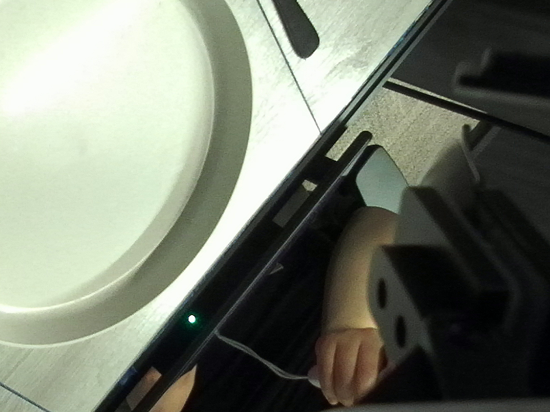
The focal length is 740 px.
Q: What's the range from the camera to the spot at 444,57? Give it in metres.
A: The camera is 1.627 metres from the spot at 444,57.
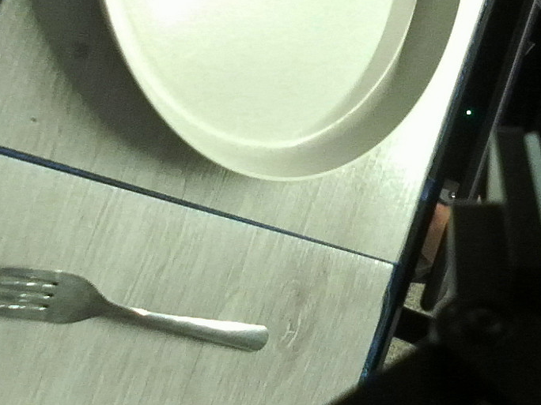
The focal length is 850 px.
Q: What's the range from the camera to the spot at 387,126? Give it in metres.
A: The camera is 0.511 metres from the spot at 387,126.
